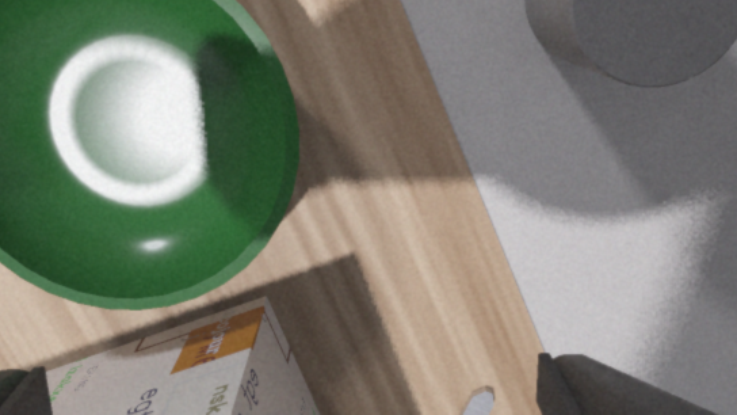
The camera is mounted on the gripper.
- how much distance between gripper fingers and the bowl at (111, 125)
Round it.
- 9 centimetres
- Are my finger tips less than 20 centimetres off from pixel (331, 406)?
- Yes
